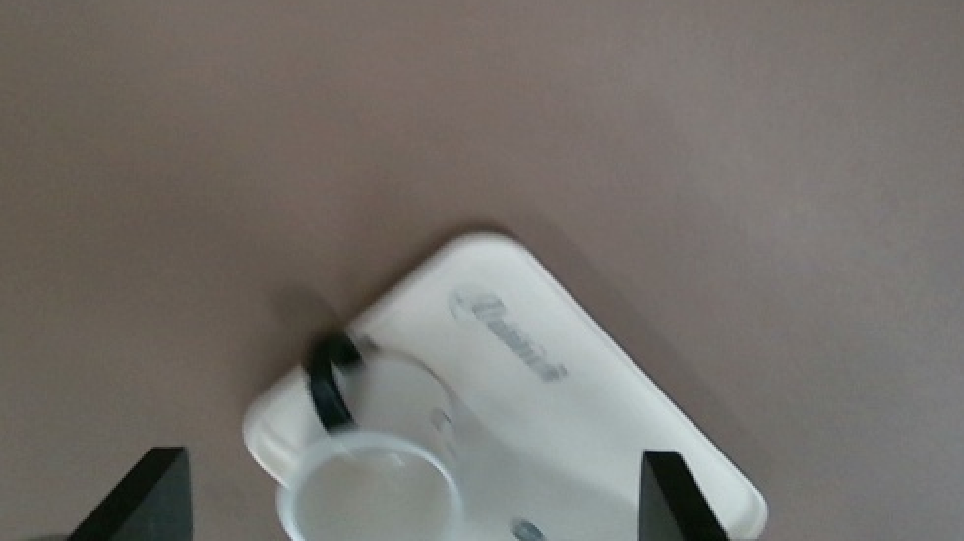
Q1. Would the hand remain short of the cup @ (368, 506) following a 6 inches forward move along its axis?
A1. yes

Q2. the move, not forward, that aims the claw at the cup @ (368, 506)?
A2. The move is 1.8 inches to the left and 5.5 inches down.

